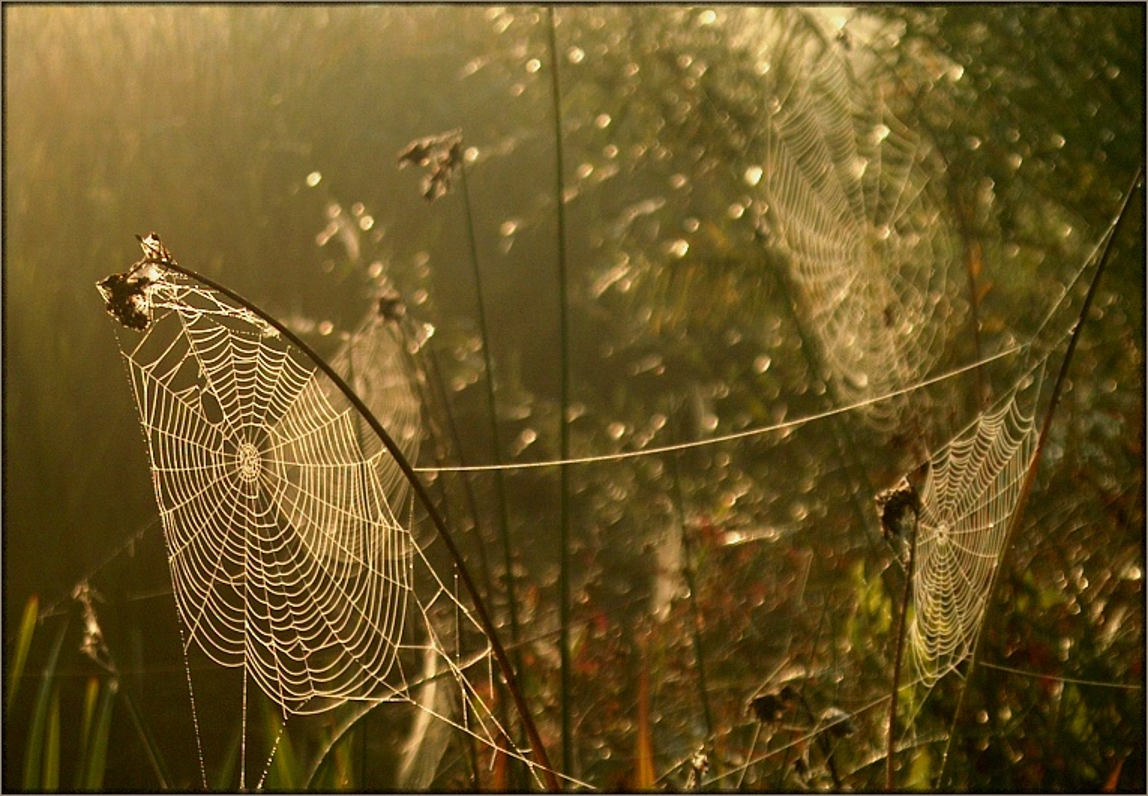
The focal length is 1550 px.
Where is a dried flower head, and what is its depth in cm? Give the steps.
Pixel: (135, 286)
Edge pixels: (119, 320), (158, 236)
Apparent span = √((158 - 119)² + (320 - 236)²) = 93 px
Real span ≈ 5.0 cm
Distance from the camera = focal length × real span / apparent span = 1550 × 5.0 / 93 = 83.3 cm
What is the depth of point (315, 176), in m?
1.25
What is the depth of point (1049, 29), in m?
1.14
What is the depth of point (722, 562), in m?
1.21
